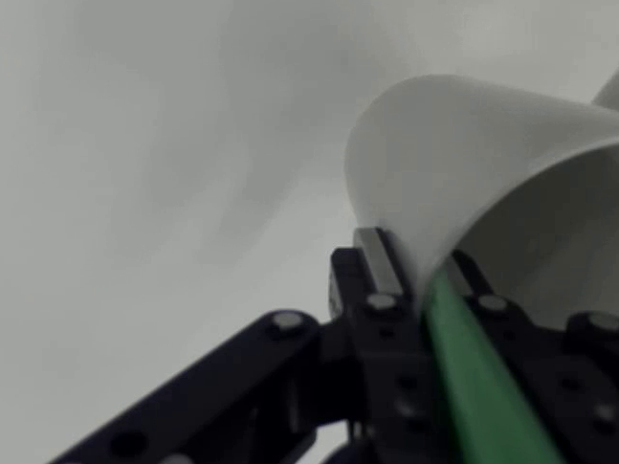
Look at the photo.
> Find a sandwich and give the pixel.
Not visible
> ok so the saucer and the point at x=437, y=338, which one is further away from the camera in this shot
Saucer not found
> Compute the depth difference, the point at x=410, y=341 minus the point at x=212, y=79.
-0.158 m
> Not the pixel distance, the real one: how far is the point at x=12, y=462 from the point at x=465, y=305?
0.291 m
